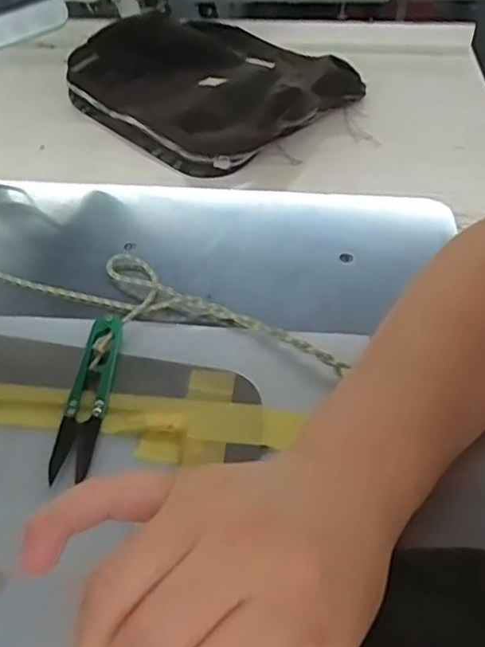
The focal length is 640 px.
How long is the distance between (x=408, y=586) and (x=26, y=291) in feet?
0.921

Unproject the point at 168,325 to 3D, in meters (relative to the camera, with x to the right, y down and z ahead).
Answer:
(-0.045, 0.001, 0.385)

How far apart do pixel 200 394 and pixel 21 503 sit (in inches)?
4.17

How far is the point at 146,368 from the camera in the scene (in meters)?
0.362

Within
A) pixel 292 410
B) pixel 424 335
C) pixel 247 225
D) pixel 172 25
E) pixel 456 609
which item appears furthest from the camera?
pixel 172 25

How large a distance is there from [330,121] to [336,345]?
27.6 cm

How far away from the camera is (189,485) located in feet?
0.673

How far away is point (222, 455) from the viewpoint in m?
0.327

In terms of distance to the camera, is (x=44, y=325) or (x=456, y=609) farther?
(x=44, y=325)

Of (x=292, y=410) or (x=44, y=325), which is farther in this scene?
(x=44, y=325)

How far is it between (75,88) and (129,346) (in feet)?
1.161

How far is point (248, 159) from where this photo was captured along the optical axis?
1.671ft

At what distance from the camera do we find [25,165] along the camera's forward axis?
570 mm

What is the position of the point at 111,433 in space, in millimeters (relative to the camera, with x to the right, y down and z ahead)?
(-70, 58, 336)

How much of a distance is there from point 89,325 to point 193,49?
0.377 m

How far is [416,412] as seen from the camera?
284mm

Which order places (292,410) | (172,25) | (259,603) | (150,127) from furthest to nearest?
1. (172,25)
2. (150,127)
3. (292,410)
4. (259,603)

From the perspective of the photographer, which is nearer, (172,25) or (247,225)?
(247,225)

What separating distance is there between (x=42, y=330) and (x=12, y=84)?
15.31 inches

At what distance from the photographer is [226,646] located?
0.171 m

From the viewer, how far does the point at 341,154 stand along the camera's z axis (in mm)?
549

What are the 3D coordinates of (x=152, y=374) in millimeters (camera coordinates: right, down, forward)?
(-51, 29, 359)

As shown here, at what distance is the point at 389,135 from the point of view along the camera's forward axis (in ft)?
1.831
